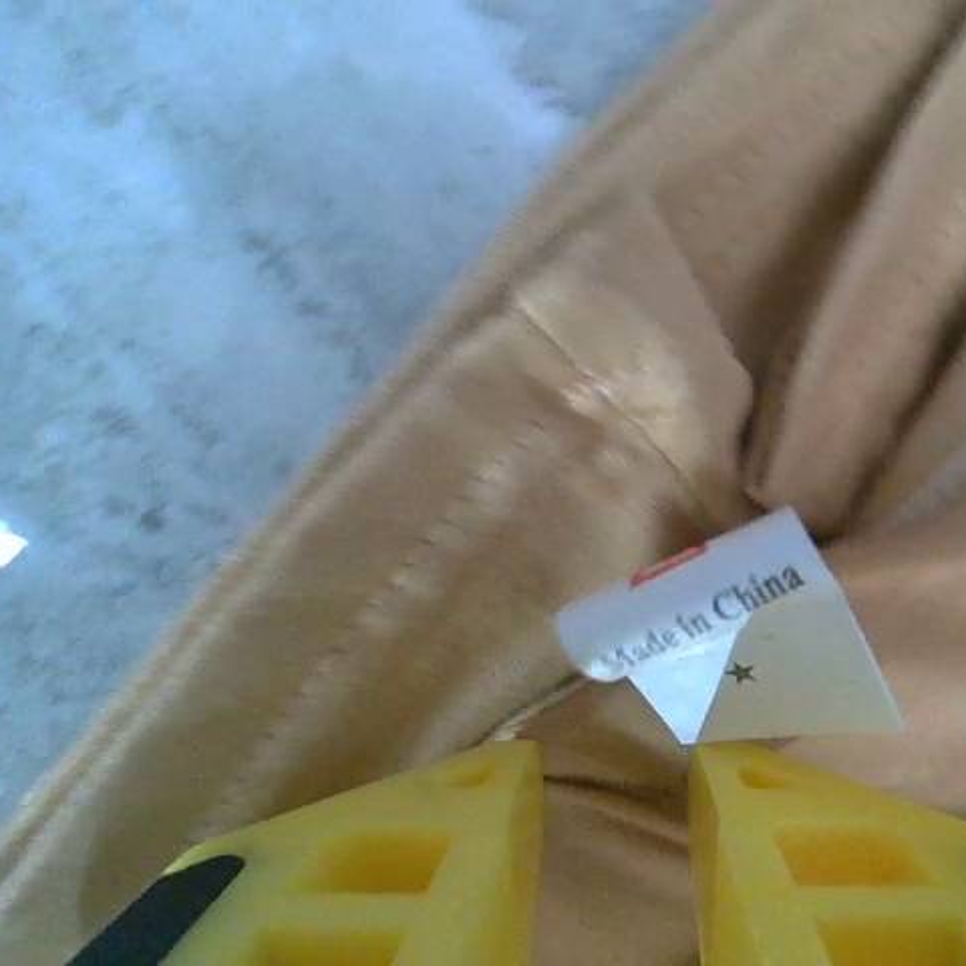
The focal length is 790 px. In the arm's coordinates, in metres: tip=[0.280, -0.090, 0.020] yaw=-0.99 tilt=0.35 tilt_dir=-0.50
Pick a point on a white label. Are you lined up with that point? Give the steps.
White label: pixel (733, 645)
Where the gripper would land: (612, 781)
Error right in the image ≈ 0.009 m
Error up in the image ≈ 0.021 m
Image right, in the arm's axes = (cos(yaw), sin(yaw)) = (cos(-0.99), sin(-0.99)) = (0.549, -0.836)
Image up, in the arm's axes = (-sin(yaw), cos(yaw)) = (0.836, 0.549)
Move = error right × image right + error up × image up = 0.009 × (0.549, -0.836) + 0.021 × (0.836, 0.549) = (0.022, 0.004) m
New position = tip + move = (0.280, -0.090) + (0.022, 0.004) = (0.302, -0.086) m
Distance to move = √(0.022² + 0.004²) = 0.022 m
Lined up (within 0.02 m)? 0.022 ≥ 0.02, so no
